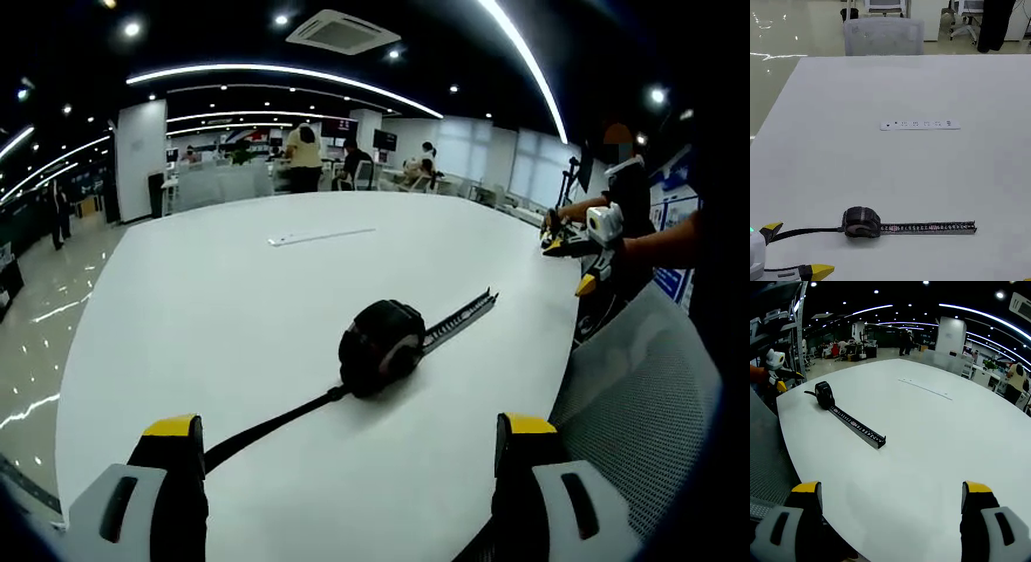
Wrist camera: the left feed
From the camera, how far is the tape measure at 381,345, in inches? Its depth is about 7.8 in.
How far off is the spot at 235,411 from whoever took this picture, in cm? About 19.3 cm from the camera.
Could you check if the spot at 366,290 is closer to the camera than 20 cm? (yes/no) no
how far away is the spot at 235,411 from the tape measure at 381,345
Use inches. Approximately 5.9 in.
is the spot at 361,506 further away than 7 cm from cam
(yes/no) yes
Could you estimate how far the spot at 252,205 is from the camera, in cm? Approximately 86.4 cm.
